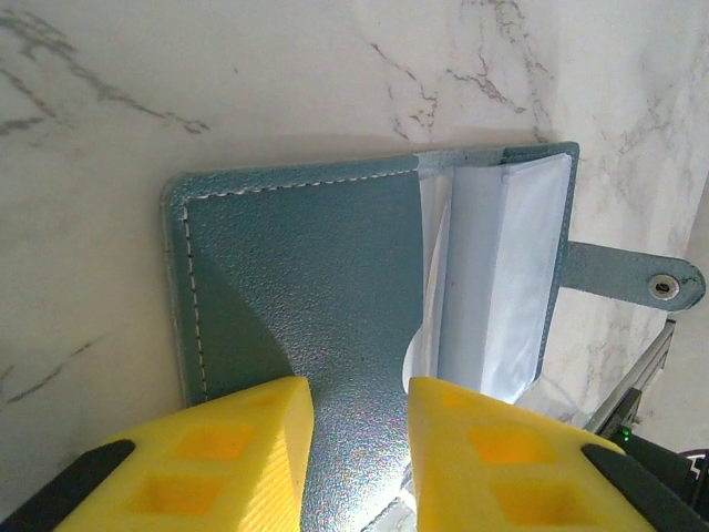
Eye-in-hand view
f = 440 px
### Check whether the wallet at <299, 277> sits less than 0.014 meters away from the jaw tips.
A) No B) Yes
A

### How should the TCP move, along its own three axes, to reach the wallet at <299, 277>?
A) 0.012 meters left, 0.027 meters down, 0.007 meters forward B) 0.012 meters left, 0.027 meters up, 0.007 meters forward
B

